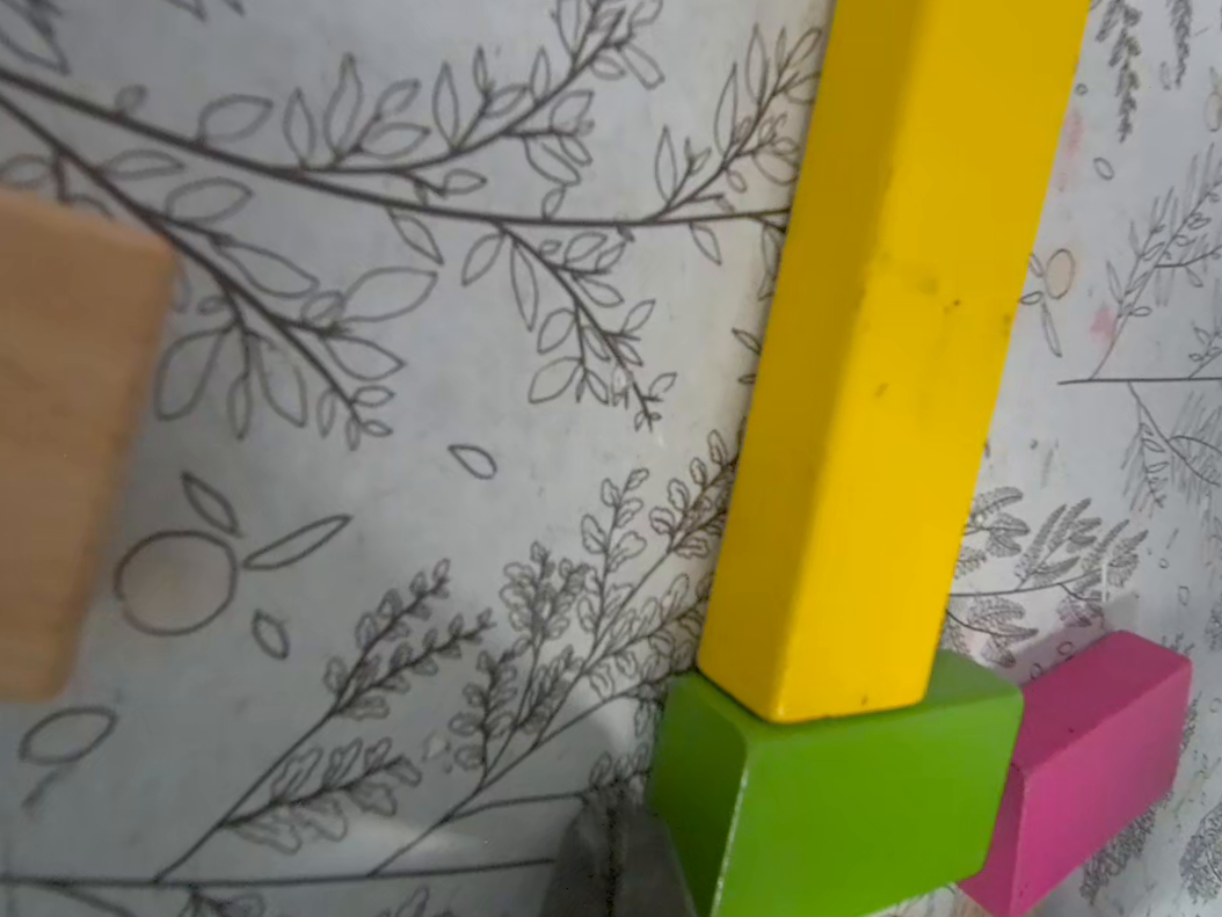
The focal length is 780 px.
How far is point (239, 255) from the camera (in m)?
0.06
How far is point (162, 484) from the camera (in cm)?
6.3
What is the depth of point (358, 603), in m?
0.07
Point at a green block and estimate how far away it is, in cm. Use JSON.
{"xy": [838, 815], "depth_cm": 9.8}
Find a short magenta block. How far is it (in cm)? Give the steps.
Location: (1102, 708)
Edge pixels: (1047, 894), (1130, 634)
Apparent size = sqrt((1130 - 1047)**2 + (894 - 634)**2) = 273 px
Actual size ~ 5.3 cm
Depth = focal length * actual size / apparent size = 780 * 5.3 / 273 = 15.1 cm
